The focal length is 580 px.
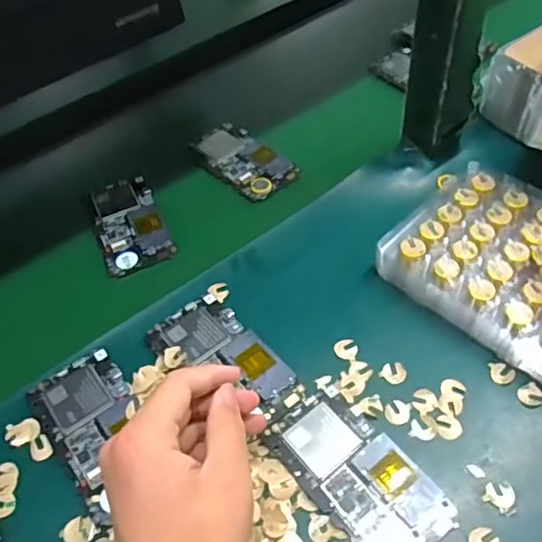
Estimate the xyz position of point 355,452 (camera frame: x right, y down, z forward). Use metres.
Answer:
(0.058, 0.125, 0.397)

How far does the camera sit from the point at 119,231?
0.562 meters

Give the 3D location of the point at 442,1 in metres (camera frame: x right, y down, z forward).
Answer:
(0.137, -0.215, 0.462)

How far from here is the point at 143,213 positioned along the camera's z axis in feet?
1.878

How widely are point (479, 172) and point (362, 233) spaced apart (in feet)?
0.393

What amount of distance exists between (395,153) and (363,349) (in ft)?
0.739

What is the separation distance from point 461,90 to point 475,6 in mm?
75

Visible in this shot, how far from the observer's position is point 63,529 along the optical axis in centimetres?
38.2

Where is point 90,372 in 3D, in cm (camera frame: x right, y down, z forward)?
(-13.9, 7.8, 44.6)

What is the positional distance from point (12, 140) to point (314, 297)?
0.447m

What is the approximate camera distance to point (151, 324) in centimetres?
47.7

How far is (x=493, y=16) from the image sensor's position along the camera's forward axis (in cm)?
101.8

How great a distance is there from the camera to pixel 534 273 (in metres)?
0.448

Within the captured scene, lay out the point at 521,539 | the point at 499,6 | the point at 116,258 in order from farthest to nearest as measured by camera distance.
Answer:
the point at 499,6
the point at 116,258
the point at 521,539

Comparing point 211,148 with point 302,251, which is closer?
point 302,251

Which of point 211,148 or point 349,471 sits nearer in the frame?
point 349,471

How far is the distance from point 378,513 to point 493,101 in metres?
0.426

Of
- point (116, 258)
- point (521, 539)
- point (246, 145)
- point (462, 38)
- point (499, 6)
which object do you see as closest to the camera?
point (521, 539)

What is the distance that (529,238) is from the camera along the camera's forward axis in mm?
468

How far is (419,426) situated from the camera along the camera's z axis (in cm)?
41.2

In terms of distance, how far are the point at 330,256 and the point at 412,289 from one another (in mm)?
80

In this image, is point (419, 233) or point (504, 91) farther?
point (504, 91)

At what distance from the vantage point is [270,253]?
519 millimetres
